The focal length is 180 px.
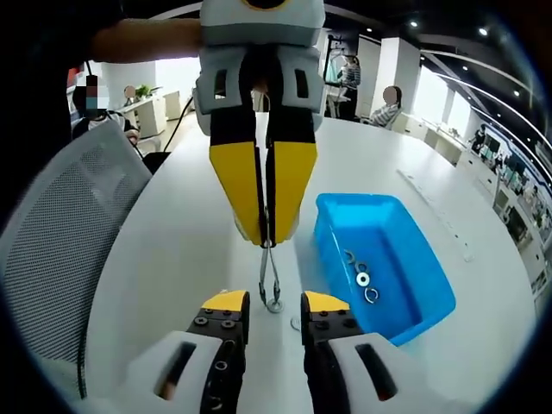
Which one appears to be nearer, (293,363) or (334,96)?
(293,363)

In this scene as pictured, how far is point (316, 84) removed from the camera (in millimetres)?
86

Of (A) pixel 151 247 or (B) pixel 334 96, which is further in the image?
(B) pixel 334 96

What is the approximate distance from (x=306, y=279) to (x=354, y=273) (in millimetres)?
55

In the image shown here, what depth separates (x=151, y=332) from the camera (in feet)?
0.371

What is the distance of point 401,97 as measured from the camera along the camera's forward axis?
136.5 cm

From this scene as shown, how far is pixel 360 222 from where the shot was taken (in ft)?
0.742

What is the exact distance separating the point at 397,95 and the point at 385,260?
2086 mm

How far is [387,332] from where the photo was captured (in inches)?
4.99

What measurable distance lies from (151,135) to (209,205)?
137.22 inches

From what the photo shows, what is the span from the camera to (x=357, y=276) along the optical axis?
174mm

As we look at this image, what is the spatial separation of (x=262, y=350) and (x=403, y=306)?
0.155 meters

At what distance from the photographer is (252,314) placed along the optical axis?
14.6 cm

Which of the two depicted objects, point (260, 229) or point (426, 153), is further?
point (426, 153)

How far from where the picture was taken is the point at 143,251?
0.180m

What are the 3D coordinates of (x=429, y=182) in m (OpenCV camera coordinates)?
(0.424, -0.080, 0.374)

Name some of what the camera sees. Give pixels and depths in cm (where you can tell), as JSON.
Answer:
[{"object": "washer", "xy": [273, 304], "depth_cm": 15.5}, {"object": "table", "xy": [173, 258], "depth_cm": 18.1}, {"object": "blue container", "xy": [389, 229], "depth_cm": 21.5}, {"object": "tweezers", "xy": [268, 274]}]

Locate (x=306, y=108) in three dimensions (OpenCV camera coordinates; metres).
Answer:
(0.015, -0.053, 0.083)
